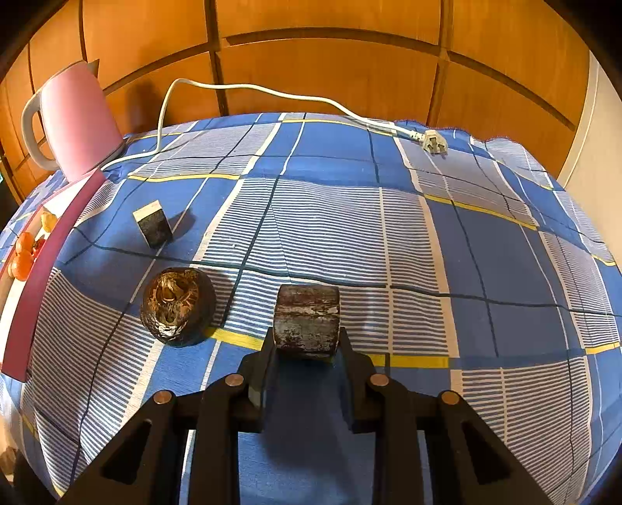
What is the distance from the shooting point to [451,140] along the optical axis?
29.5 centimetres

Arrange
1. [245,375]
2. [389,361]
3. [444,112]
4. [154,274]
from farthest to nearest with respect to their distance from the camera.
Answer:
[444,112], [154,274], [389,361], [245,375]

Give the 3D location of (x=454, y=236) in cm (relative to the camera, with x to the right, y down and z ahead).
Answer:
(12.2, -2.9, 16.9)

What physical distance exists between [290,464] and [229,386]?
0.05 meters

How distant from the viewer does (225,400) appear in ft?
0.22

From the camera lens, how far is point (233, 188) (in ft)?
0.69

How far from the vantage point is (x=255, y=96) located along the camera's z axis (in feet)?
1.10

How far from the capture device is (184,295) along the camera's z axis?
4.49 inches

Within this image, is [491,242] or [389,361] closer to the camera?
[389,361]

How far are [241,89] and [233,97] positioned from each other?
0.083 feet

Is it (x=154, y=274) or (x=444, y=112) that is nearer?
(x=154, y=274)

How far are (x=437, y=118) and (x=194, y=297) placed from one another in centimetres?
45.2

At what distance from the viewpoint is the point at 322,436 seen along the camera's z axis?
92mm

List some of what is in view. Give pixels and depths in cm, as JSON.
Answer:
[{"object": "unplugged plug", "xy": [434, 142], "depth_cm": 25.3}]

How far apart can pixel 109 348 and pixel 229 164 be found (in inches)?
8.48

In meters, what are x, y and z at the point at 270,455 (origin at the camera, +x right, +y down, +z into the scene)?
(-0.017, 0.084, 0.085)

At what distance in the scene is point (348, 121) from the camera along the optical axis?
30.0cm

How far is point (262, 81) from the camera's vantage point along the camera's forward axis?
0.31m
